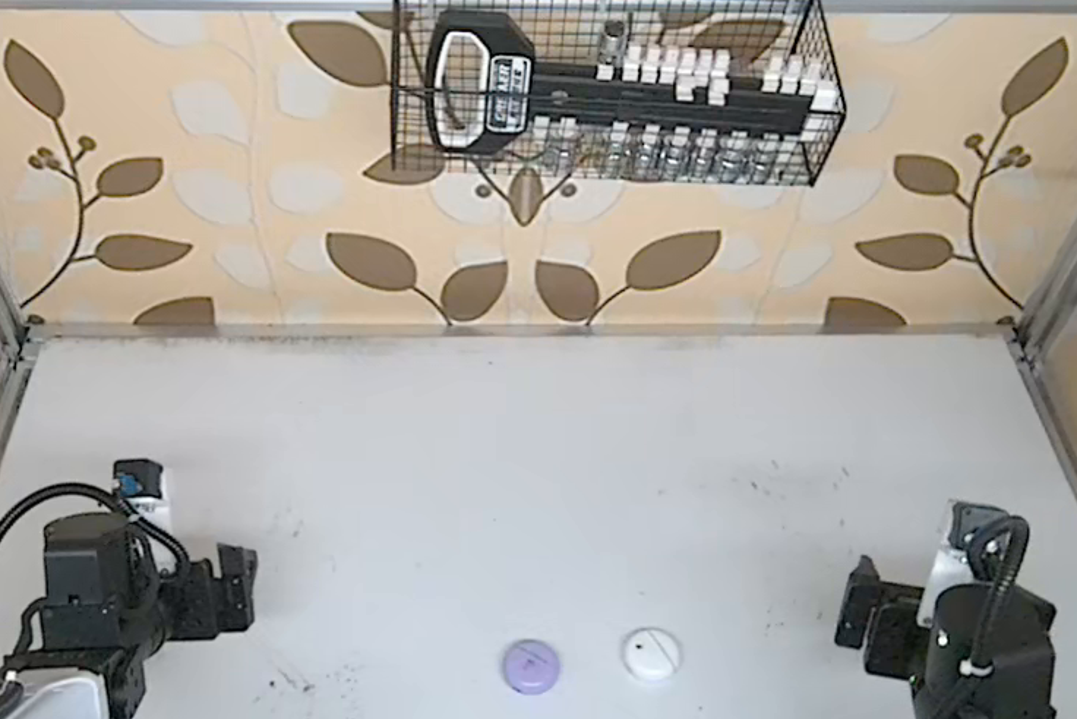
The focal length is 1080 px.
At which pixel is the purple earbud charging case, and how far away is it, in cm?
(530, 667), 94.3 cm
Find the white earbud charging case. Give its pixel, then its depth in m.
(653, 653), 0.955 m
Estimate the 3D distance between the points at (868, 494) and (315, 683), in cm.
57.9
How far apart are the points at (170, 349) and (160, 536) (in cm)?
46.2
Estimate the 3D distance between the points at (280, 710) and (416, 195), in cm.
53.3
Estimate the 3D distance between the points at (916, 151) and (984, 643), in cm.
64.0
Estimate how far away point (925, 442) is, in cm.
114.3
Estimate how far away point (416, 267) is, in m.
1.20
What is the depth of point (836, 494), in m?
1.09
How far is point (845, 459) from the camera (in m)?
1.11
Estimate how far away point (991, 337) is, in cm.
122.8
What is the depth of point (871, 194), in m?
1.12
